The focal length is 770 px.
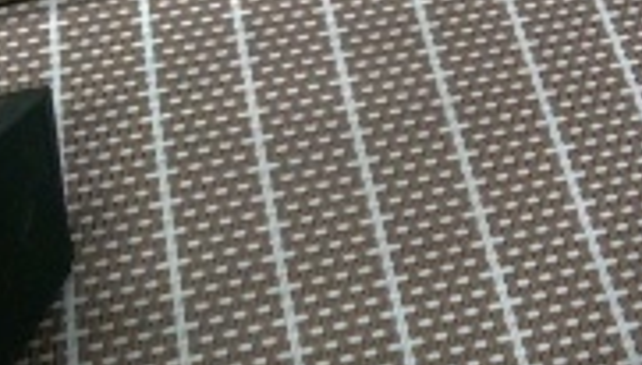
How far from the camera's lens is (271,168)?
101 mm

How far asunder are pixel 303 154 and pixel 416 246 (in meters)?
0.019

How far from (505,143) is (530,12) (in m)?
0.021

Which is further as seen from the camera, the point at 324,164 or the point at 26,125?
the point at 324,164

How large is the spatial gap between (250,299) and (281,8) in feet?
0.135

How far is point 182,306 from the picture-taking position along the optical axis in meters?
0.096

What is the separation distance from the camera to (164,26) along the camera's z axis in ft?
0.357

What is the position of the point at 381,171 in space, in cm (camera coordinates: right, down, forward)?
(0.8, -0.2, 10.0)

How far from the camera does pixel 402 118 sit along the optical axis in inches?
4.03

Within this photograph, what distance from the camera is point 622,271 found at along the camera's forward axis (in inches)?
3.71

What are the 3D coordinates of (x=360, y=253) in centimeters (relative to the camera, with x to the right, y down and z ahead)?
(0.5, 0.9, 9.7)

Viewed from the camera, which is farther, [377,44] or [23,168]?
[377,44]

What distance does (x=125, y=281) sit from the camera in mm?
97

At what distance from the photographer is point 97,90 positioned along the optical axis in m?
0.106

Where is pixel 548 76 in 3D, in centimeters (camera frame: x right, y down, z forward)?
(3.1, -1.5, 10.3)

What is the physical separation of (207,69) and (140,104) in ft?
0.033

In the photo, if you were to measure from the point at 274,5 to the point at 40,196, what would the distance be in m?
0.045

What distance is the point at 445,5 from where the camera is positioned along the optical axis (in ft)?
0.353

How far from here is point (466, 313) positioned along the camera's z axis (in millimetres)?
94

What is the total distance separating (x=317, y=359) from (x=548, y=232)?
3.2cm
